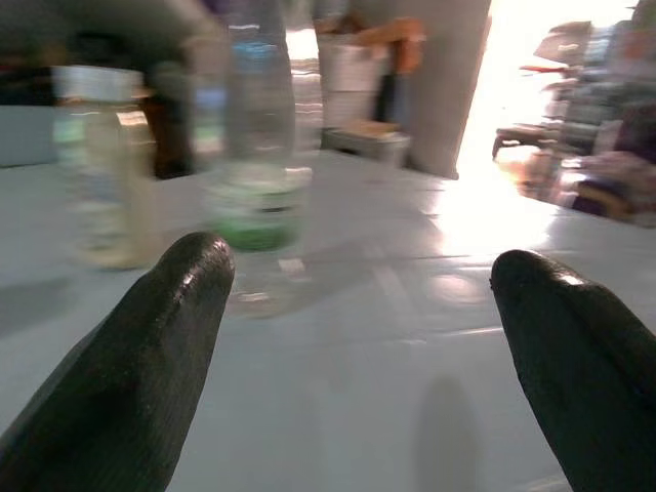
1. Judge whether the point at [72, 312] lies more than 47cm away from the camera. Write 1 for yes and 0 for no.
0
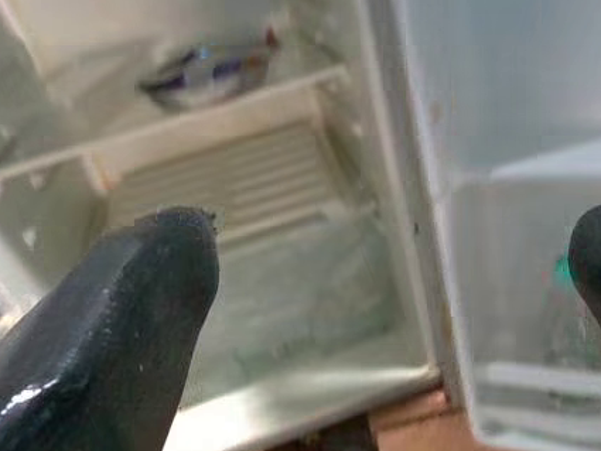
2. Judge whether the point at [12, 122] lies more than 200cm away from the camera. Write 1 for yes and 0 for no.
0
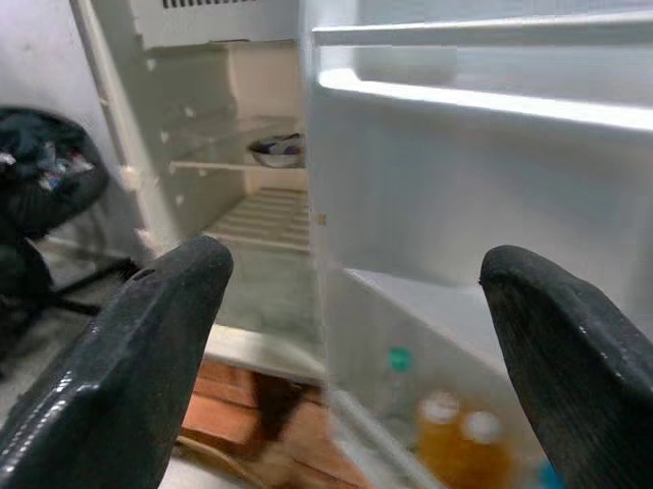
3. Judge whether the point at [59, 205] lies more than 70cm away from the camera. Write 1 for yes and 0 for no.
1
